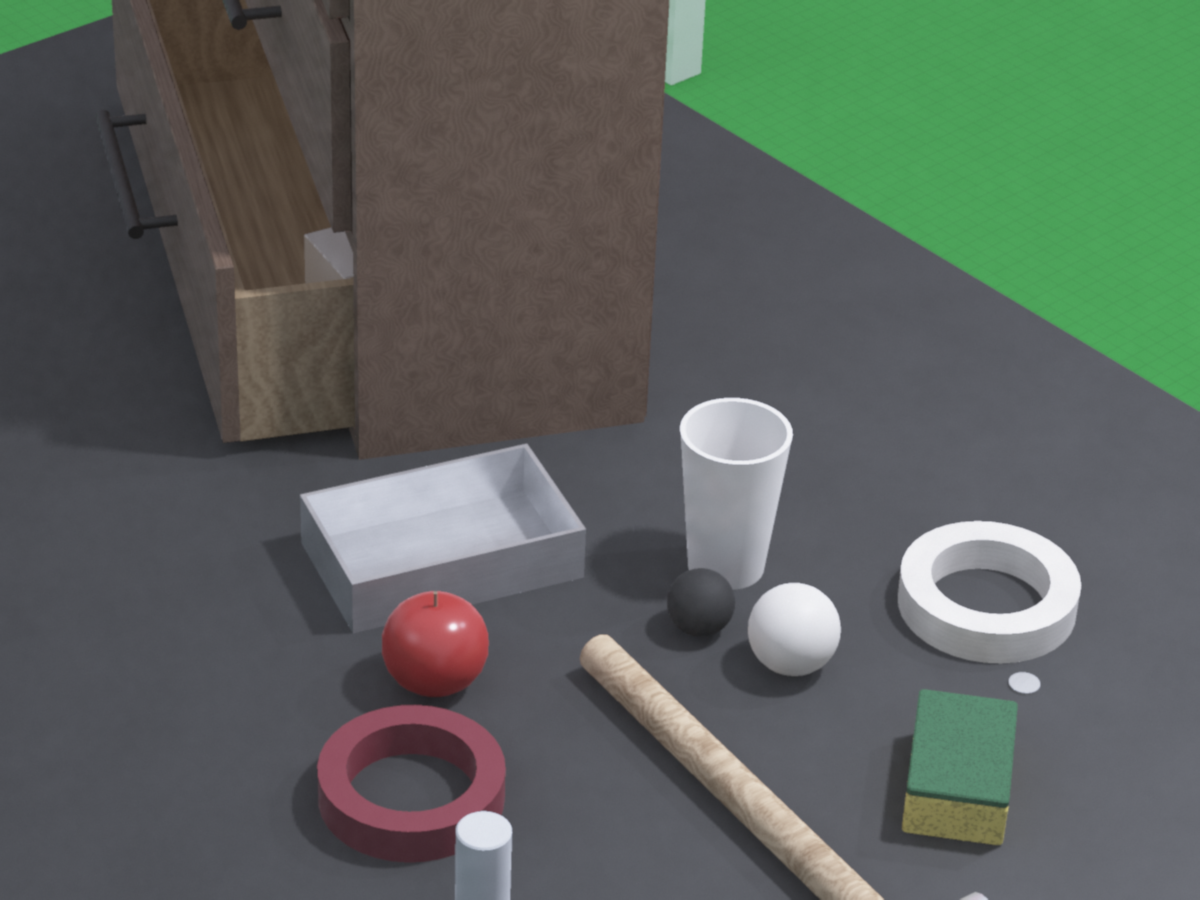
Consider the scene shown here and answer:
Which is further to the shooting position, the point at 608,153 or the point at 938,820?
the point at 608,153

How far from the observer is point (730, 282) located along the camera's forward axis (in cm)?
228.7

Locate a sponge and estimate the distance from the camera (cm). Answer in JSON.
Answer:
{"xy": [960, 767], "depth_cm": 181.6}

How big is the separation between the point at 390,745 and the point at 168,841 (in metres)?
0.146

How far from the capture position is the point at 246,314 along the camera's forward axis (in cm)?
202.9

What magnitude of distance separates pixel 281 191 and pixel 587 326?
1.182ft

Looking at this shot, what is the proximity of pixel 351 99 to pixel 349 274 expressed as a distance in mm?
214

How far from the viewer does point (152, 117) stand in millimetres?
2238

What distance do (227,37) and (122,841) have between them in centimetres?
85.0

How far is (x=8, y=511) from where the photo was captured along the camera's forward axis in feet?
6.682

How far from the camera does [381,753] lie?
1.854m

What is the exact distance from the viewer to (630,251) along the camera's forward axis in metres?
2.055

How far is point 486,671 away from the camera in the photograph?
75.79 inches

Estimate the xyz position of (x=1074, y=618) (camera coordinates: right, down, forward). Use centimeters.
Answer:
(30.0, 10.6, 197.4)

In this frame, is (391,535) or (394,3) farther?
(391,535)

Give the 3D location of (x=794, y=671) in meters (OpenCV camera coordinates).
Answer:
(0.119, 0.135, 1.911)

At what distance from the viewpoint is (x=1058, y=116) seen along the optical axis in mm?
4313
